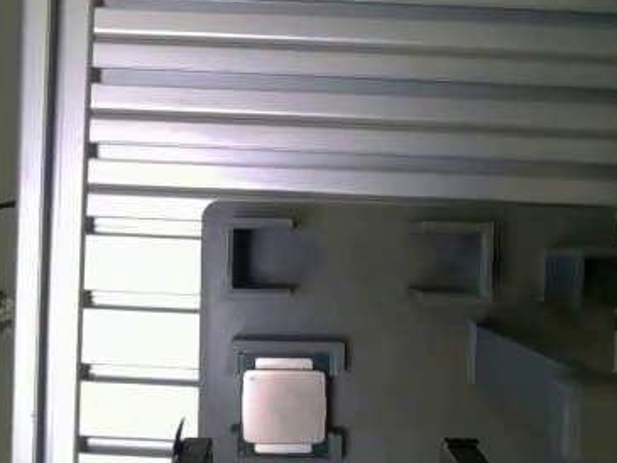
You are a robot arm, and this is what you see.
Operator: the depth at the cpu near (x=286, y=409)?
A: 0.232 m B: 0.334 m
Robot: B
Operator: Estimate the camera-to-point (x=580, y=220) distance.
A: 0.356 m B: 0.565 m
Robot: A
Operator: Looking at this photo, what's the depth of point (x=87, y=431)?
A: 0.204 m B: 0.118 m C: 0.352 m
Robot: C
